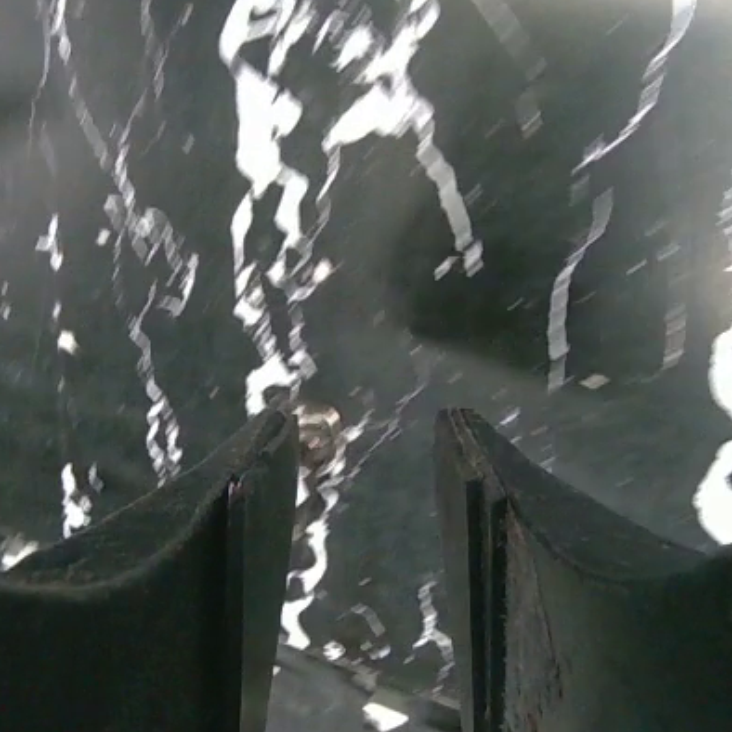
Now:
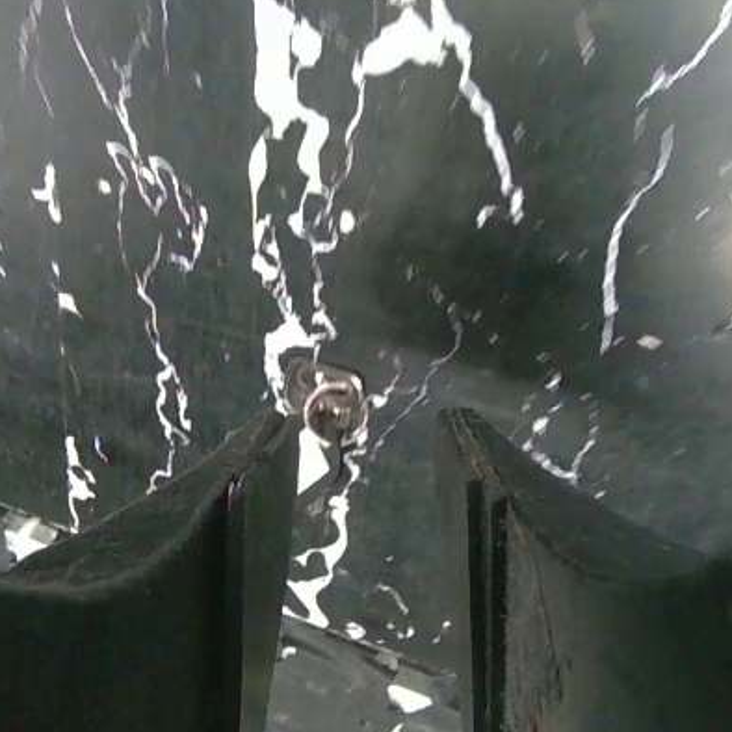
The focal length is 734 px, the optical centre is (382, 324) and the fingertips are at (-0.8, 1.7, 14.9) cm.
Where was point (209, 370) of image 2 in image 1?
[196, 405]
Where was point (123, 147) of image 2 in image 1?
[119, 203]
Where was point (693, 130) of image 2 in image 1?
[627, 194]
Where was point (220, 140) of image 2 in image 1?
[207, 198]
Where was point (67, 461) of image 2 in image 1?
[64, 490]
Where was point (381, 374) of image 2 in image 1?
[356, 408]
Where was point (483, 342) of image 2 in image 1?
[447, 381]
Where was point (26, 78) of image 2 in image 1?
[33, 141]
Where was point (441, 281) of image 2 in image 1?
[409, 325]
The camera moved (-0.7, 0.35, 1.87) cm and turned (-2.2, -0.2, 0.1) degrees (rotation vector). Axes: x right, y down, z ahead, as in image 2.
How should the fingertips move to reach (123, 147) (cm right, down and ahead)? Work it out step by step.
Match in image 1: (119, 203)
Lens distortion: small
Without the rotation = (119, 203) rotated by (2.2, 0.2, -0.1) degrees = (120, 174)
Disparity in y = 174 − 147 = 27 px
Pixels from centre = 174 − 324 = -150 px
Depth = (focal length × move down − pixels from centre × move ahead) / disparity = (734 × 0.35 − (-150) × 1.87) / 27 = (256.9 − (-280.5)) / 27 = 537.4 / 27 = 19.9 cm
Right of the camera = (x − centre x) × depth / focal length = (123 − 382) × 19.9 / 734 = -7.0 cm
Down from the camera = (y − centre y) × depth / focal length = (147 − 324) × 19.9 / 734 = -4.8 cm
Offset = (right, down, depth) − fingertips = (-7.0, -4.8, 19.9) − (-0.8, 1.7, 14.9) = (-6.2, -6.5, 5.0) cm
Between the fingers? no
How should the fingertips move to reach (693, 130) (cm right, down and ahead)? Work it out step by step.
Match in image 1: (627, 194)
Lens distortion: small
Without the rotation = (627, 194) rotated by (2.2, 0.2, -0.1) degrees = (631, 164)
Disparity in x = 631 − 693 = -62 px
Pixels from centre = 631 − 382 = 249 px
Depth = (focal length × move right − pixels from centre × move ahead) / disparity = (734 × (-0.7) − 249 × 1.87) / (-62) = (-513.8 − 465.63) / (-62) = -979.43 / (-62) = 15.8 cm
Right of the camera = (x − centre x) × depth / focal length = (693 − 382) × 15.8 / 734 = 6.7 cm
Down from the camera = (y − centre y) × depth / focal length = (130 − 324) × 15.8 / 734 = -4.2 cm
Offset = (right, down, depth) − fingertips = (6.7, -4.2, 15.8) − (-0.8, 1.7, 14.9) = (7.5, -5.9, 0.9) cm
Between the fingers? no
